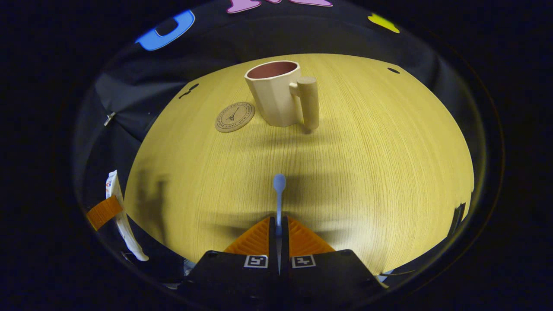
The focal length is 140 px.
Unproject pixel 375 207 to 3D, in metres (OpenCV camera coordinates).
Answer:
(0.119, 0.066, 0.128)

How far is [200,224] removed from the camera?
16.5 centimetres

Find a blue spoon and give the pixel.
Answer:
(279, 196)

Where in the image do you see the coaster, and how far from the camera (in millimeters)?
(235, 116), 259 millimeters

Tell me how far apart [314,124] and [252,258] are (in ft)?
0.565

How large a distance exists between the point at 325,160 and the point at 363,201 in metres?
0.078

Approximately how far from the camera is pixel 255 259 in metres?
0.063

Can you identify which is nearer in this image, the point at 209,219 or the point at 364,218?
the point at 364,218

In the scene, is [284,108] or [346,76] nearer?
[284,108]

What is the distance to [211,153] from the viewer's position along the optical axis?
8.88 inches

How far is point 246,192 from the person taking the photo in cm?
17.6

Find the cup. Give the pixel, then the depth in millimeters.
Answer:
[276, 93], 157 millimeters

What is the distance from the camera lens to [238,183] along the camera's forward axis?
0.609 ft

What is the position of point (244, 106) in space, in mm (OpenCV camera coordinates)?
(-69, -127, 269)

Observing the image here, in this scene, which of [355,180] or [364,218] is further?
[355,180]

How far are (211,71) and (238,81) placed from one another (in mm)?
337

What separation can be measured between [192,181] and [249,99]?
0.738 feet

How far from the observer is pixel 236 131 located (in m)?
0.238

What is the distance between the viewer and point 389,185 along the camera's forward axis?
135 millimetres

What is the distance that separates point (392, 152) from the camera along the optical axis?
153mm
